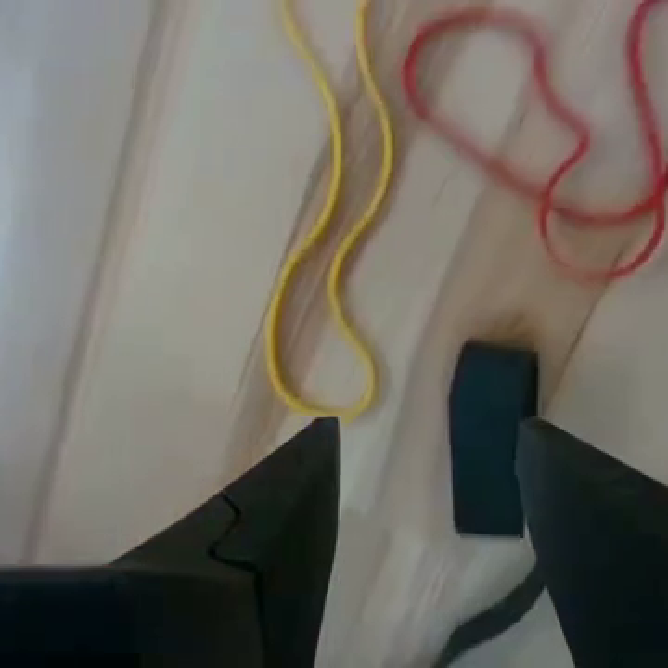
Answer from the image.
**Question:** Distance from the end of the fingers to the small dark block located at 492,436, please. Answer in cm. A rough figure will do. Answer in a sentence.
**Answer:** The distance from the fingertips to the small dark block located at 492,436 is 6 centimeters.

